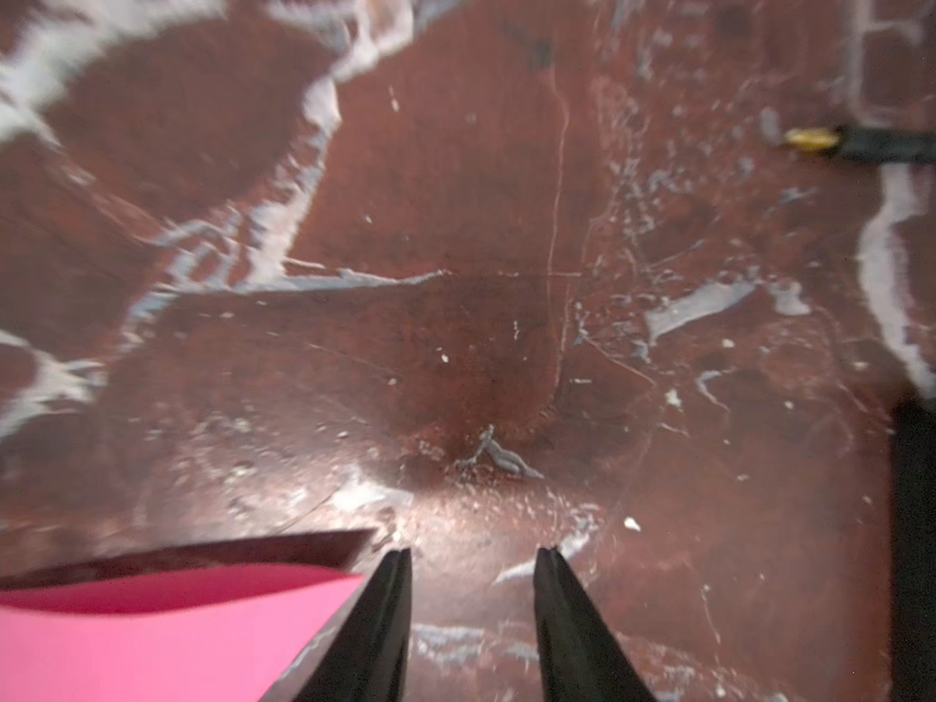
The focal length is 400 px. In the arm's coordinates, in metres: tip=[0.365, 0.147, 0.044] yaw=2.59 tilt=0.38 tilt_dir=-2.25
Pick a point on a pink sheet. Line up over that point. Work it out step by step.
Pink sheet: pixel (185, 635)
Where the gripper would land: (467, 508)
Gap right in the picture ≈ -0.086 m
Gap up in the picture ≈ -0.034 m
Picture right, in the arm's axes = (cos(yaw), sin(yaw)) = (cos(2.59), sin(2.59)) = (-0.852, 0.524)
Picture up, in the arm's axes = (-sin(yaw), cos(yaw)) = (-0.524, -0.852)
Move = gap right * picture right + gap up * picture up = -0.086 * (-0.852, 0.524) + (-0.034) * (-0.524, -0.852) = (0.091, -0.016) m
Goal = tip + move = (0.365, 0.147) + (0.091, -0.016) = (0.456, 0.131) m
Distance to move = sqrt(0.091^2 + (-0.016)^2) = 0.092 m
Lined up to begin with (within 0.02 m)? 0.092 >= 0.02, so no
